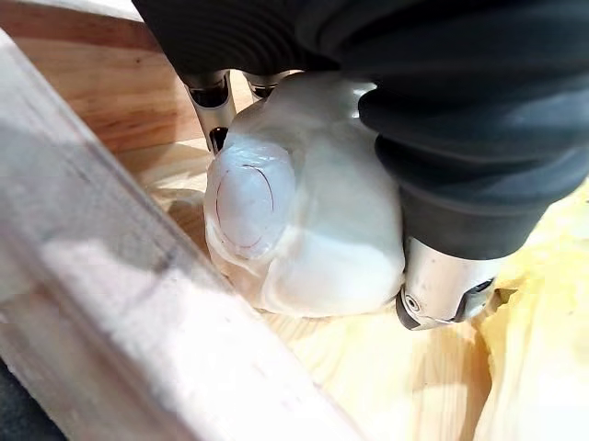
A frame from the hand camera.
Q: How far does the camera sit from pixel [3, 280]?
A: 6 cm.
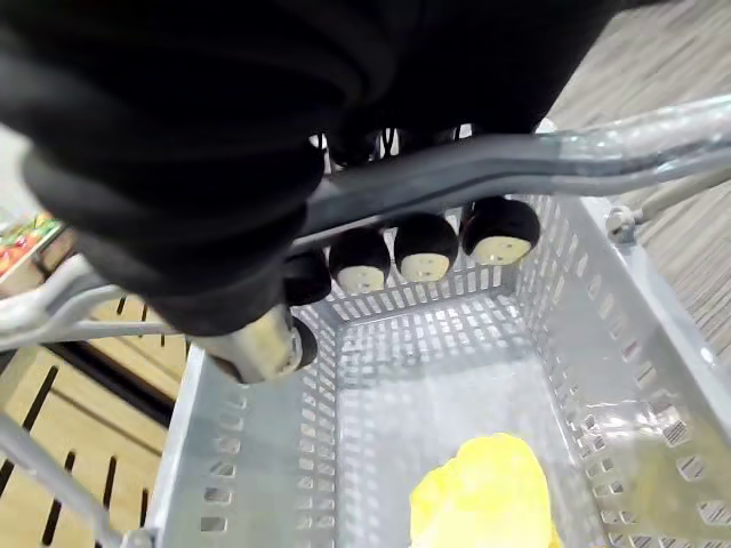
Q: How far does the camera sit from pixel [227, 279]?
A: 6 cm.
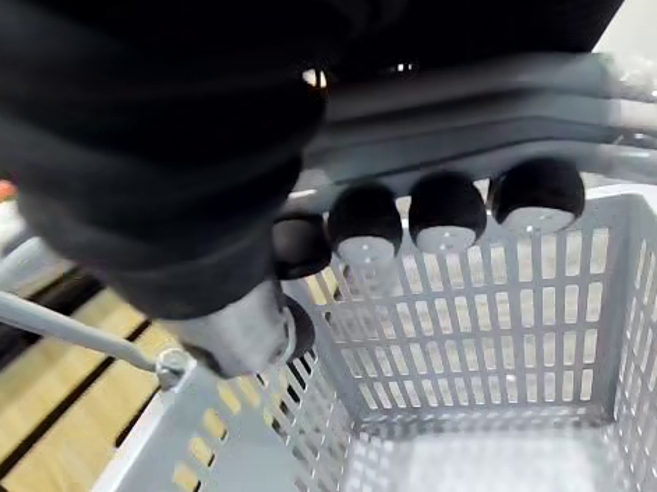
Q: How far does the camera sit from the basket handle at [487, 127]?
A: 8 cm.
